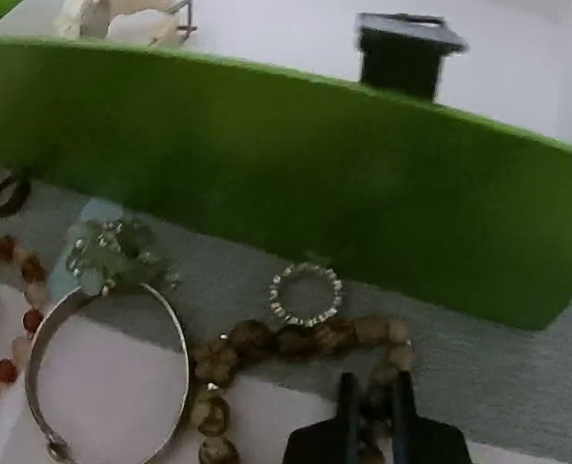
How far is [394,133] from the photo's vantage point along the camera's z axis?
91mm

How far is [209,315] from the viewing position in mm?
143

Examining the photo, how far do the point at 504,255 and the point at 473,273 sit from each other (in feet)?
0.042

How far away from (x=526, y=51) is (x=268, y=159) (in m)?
0.173

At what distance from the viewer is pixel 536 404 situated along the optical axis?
4.65 inches

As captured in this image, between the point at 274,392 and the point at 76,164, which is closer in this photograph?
the point at 274,392

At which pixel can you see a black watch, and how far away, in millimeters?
(406,55), 100 millimeters

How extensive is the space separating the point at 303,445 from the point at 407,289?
0.063 m

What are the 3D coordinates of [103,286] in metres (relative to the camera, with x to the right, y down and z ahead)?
(-0.057, 0.016, 0.138)

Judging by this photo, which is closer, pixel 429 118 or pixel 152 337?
pixel 429 118

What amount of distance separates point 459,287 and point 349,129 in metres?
0.059

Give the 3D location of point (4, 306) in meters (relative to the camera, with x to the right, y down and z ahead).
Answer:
(-0.104, 0.024, 0.150)

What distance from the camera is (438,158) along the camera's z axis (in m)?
0.091

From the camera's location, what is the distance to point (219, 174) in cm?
12.7

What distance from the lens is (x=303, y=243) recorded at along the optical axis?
0.139 meters

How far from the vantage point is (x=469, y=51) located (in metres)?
0.207

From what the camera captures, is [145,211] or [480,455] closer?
[480,455]

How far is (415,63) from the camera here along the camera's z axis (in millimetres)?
101
